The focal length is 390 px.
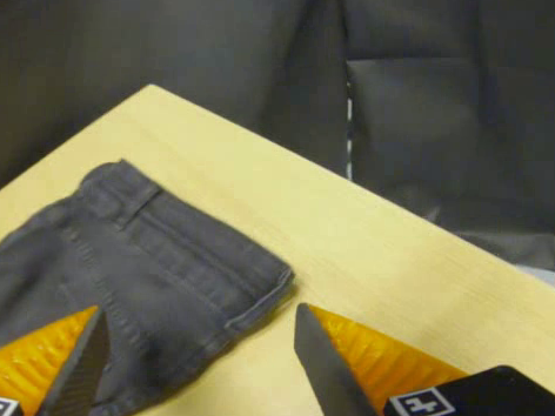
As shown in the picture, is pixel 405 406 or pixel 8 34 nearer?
pixel 405 406

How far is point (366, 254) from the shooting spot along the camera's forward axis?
21.6cm

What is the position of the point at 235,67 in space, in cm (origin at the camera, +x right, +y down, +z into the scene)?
(-6.0, -25.0, 55.7)

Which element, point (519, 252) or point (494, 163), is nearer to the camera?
point (494, 163)

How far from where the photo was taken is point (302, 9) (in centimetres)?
55.6

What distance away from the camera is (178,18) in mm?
471

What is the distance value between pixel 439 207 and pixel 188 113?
0.742 m

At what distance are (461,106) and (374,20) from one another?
0.850ft

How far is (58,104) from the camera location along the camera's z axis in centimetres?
43.2

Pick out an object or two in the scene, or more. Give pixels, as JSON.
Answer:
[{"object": "jeans", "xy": [136, 281]}]

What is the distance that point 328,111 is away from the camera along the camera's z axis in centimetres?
74.9

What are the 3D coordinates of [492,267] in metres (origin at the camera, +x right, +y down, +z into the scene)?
(0.120, 0.040, 0.184)

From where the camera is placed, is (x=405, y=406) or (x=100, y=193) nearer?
(x=405, y=406)

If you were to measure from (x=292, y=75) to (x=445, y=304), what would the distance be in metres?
0.550

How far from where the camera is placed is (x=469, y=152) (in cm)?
75.5

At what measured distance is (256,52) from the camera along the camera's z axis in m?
0.559

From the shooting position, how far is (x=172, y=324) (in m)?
0.214

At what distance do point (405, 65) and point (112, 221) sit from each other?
62.6 centimetres
